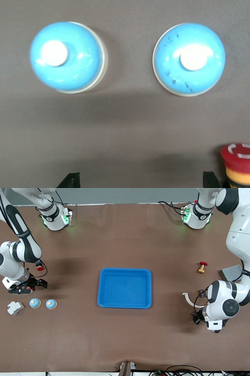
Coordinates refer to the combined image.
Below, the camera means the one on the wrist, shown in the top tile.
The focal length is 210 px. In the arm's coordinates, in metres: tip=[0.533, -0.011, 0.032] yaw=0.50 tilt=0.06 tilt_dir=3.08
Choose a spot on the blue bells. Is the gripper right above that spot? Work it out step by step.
Blue bells: pixel (189, 59)
Where the gripper would land: (145, 157)
Offset right in the picture ≈ 0.038 m
Offset up in the picture ≈ 0.089 m
Picture right, in the arm's axes = (cos(yaw), sin(yaw)) = (cos(0.50), sin(0.50)) = (0.878, 0.479)
Picture up, in the arm's axes = (-sin(yaw), cos(yaw)) = (-0.479, 0.878)
Move = offset right · picture right + offset up · picture up = 0.038 · (0.878, 0.479) + 0.089 · (-0.479, 0.878) = (-0.009, 0.096) m
New position = tip + move = (0.533, -0.011) + (-0.009, 0.096) = (0.524, 0.085) m
Length of the move = √((-0.009)² + 0.096²) = 0.096 m
Lined up (within 0.02 m)? 0.096 ≥ 0.02, so no
